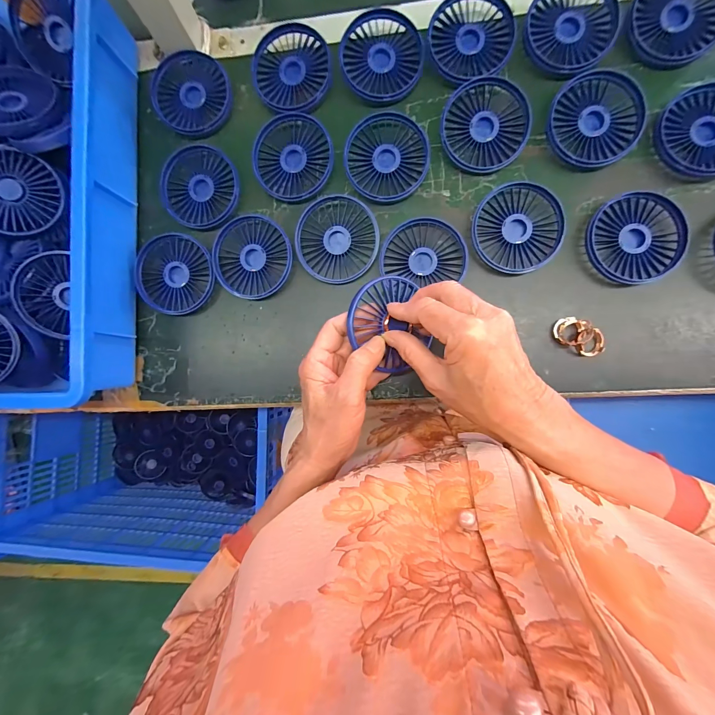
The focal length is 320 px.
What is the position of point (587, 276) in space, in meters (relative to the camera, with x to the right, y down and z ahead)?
(0.238, -0.084, 0.326)

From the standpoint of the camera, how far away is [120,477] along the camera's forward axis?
100.7 cm

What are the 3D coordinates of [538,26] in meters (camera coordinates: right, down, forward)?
(0.181, -0.331, 0.316)

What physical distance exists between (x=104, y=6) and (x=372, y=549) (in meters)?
0.553

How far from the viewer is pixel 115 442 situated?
1.002m

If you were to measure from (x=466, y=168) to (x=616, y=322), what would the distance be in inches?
8.58

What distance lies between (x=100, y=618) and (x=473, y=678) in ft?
5.397

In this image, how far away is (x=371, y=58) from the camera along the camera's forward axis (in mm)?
334

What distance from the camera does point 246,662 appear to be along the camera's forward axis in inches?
5.71

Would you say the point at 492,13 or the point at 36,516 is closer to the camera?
the point at 492,13

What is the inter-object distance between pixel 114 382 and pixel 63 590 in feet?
4.374

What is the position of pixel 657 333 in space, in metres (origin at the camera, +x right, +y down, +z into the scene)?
(0.298, -0.024, 0.313)

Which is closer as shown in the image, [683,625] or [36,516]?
[683,625]

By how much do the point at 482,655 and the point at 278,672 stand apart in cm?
8.9

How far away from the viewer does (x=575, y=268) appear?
0.327 metres

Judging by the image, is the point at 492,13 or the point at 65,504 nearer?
the point at 492,13

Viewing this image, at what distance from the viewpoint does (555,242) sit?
316mm

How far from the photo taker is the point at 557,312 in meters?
0.323

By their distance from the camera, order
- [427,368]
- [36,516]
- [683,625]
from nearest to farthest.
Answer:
[683,625], [427,368], [36,516]

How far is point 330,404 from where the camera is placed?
25.3 cm

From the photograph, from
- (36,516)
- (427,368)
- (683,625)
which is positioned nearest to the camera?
(683,625)

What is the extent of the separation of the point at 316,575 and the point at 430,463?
0.338ft

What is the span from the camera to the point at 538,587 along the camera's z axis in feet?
0.531
